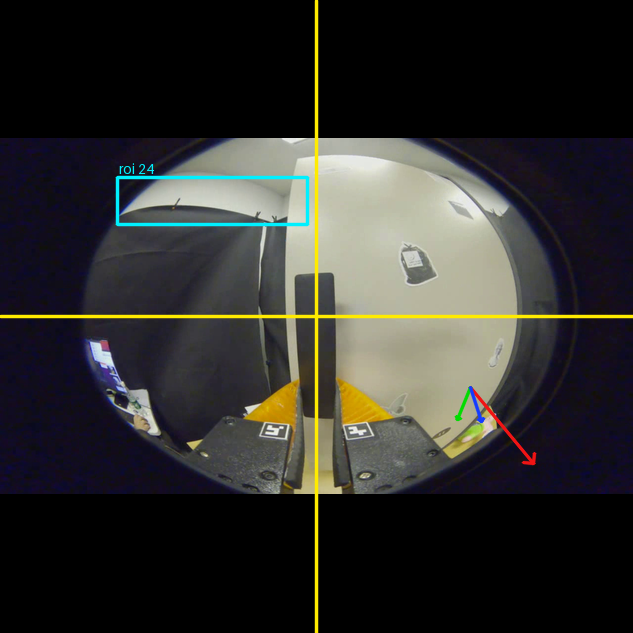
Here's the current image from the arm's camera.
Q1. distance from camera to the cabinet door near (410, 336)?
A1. Around 14.2 cm.

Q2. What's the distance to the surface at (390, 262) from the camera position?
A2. Around 14.6 cm.

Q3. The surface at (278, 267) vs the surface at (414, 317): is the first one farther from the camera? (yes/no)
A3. Yes.

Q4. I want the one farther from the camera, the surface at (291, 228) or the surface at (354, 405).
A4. The surface at (291, 228).

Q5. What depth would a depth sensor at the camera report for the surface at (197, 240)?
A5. Around 40.8 cm.

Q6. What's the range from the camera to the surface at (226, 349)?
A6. Around 49.7 cm.

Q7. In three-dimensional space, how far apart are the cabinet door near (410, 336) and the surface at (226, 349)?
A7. Around 56.2 cm.

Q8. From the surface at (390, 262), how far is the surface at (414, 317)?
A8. Around 6.9 cm.

